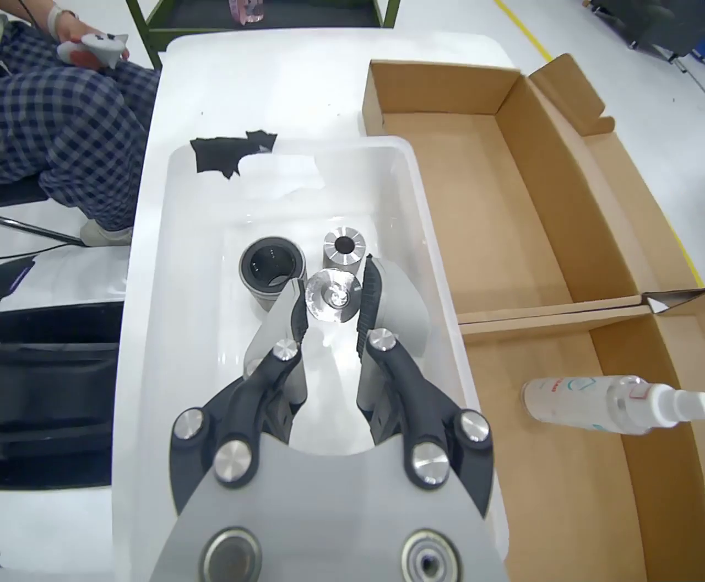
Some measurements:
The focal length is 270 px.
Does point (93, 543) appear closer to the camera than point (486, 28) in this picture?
Yes
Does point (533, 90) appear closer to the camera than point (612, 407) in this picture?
No
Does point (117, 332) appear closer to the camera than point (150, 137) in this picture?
No
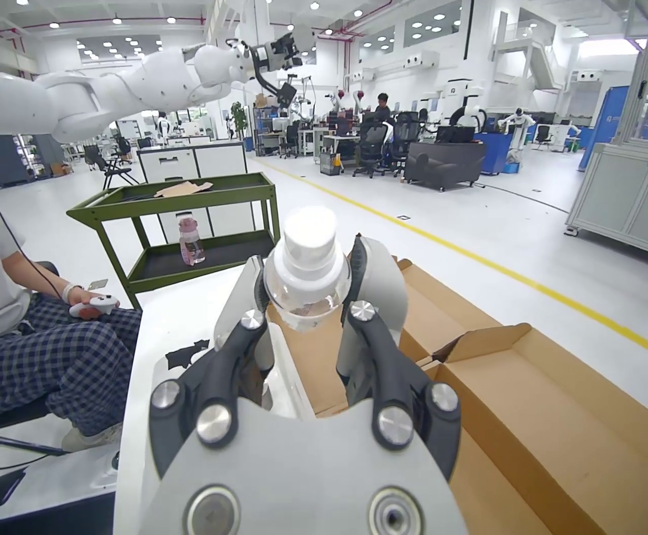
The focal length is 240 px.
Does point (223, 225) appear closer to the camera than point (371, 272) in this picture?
No
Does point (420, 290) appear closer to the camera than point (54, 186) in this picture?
Yes
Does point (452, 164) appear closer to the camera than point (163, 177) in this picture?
No
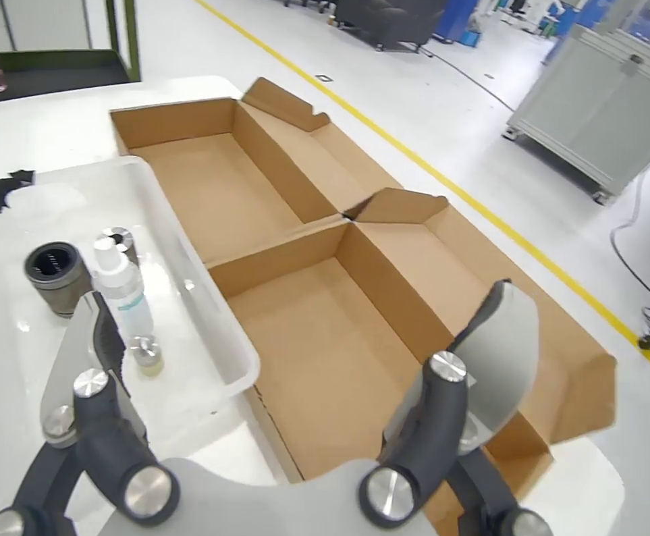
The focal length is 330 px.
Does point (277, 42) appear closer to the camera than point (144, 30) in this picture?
No
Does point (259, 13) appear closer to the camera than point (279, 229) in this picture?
No
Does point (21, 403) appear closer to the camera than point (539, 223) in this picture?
Yes
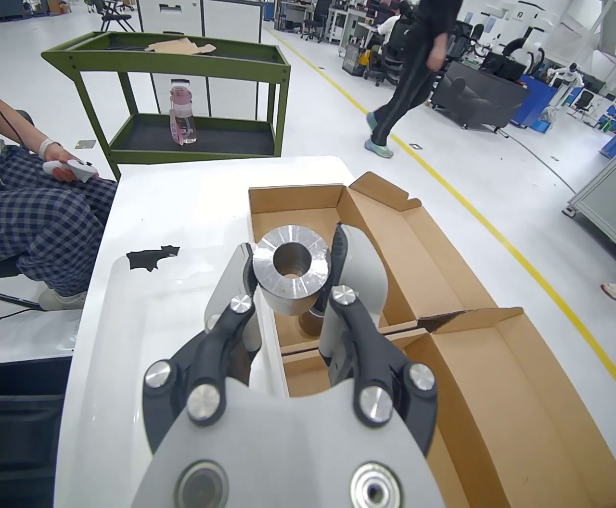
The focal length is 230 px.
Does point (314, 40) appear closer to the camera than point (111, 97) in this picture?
No
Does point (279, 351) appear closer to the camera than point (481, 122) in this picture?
Yes
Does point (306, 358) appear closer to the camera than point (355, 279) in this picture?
No
